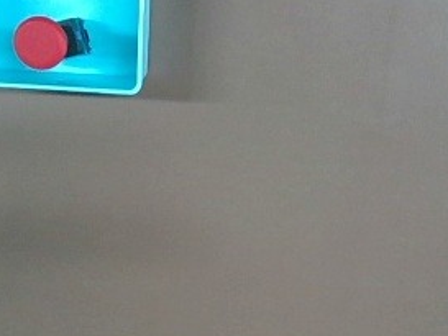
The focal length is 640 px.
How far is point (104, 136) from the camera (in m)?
0.552
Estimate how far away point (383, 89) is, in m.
0.550
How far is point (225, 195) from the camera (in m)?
0.563
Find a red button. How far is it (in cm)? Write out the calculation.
Position in the image: (40, 41)
Edge pixels: (13, 43), (66, 43)
Apparent size = 66 - 13 = 53 px
Physical size ≈ 3.8 cm
Depth = focal length × physical size / apparent size = 640 × 3.8 / 53 = 45.9 cm
